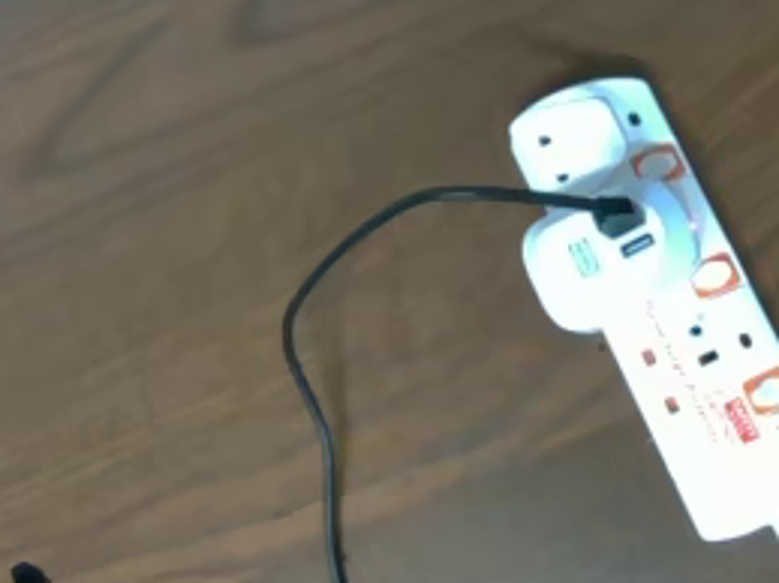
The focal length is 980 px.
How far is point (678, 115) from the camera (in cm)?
45.6
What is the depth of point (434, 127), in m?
0.478
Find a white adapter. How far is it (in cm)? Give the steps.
Pixel: (642, 280)
Endpoints: (545, 97), (766, 524)
Size in the image = √((766 − 545)² + (524 − 97)²) = 481 px
Real size ≈ 20.7 cm
Distance from the camera = focal length × real size / size in the image = 980 × 20.7 / 481 = 42.2 cm
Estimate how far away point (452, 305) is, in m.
0.463
